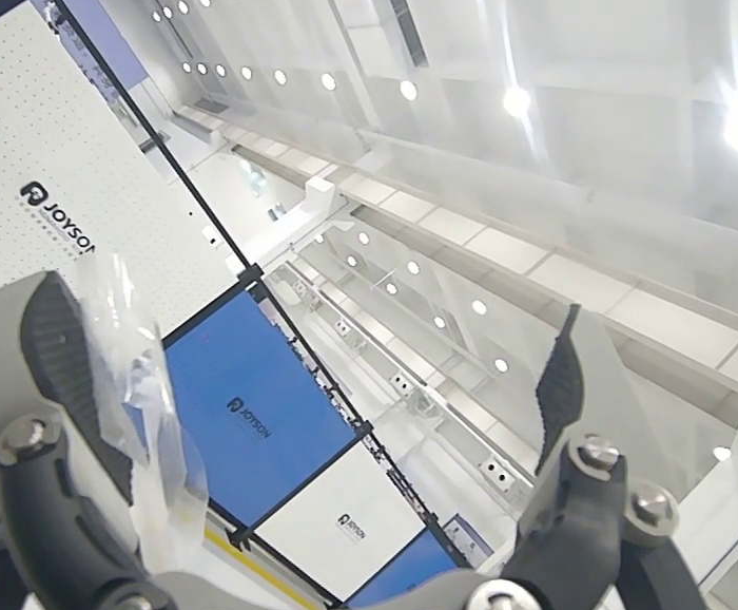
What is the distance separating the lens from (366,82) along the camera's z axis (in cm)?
1173.4

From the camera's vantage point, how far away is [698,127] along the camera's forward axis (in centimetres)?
714.8

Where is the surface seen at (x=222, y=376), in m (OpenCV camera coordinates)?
(-0.774, 0.382, 2.655)

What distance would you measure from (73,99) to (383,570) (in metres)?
3.862

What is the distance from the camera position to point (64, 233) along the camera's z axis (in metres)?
1.994

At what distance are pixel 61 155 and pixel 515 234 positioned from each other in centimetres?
1002.1

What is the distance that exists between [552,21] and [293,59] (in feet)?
24.610

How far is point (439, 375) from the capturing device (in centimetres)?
1367.2

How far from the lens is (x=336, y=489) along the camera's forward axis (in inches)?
134.72

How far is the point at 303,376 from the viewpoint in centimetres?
291.6

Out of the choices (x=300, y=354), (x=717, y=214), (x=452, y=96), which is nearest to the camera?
(x=300, y=354)

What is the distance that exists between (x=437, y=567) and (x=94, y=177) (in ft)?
13.337

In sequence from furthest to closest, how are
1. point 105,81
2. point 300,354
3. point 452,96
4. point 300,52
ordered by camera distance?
point 300,52, point 452,96, point 300,354, point 105,81

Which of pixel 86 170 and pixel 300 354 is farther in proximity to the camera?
pixel 300 354

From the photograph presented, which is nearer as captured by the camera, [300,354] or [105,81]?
[105,81]

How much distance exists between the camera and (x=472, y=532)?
1089.0 cm

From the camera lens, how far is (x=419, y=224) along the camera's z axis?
39.856 feet

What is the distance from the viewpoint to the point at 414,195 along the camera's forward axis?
12.820 meters

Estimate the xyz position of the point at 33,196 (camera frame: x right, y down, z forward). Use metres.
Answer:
(-1.353, -0.435, 1.883)

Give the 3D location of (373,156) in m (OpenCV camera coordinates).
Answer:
(0.144, -3.961, 13.405)

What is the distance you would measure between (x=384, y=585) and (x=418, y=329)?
10489 mm

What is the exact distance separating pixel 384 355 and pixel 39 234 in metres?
11.664

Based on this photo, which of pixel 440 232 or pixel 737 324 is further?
pixel 440 232
